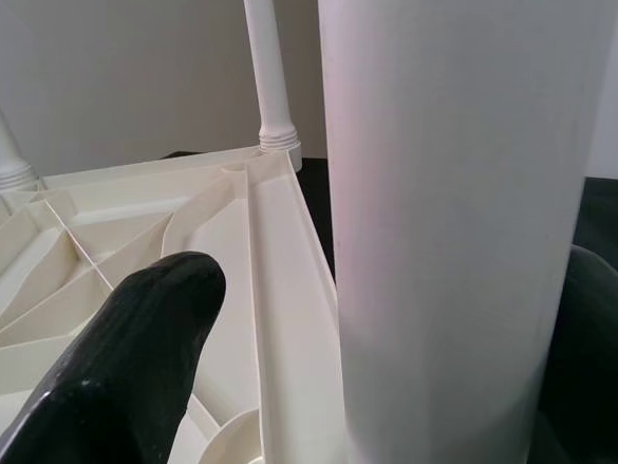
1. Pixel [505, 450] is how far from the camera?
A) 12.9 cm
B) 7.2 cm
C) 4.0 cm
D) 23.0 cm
B
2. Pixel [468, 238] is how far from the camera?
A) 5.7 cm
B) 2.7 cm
A
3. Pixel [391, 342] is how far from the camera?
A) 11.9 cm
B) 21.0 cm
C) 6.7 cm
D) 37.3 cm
C
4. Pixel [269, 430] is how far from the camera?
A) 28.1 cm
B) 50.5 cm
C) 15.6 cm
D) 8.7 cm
C
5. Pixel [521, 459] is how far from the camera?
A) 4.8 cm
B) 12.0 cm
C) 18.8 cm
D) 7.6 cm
D
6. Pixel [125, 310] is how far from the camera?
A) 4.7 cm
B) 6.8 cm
B
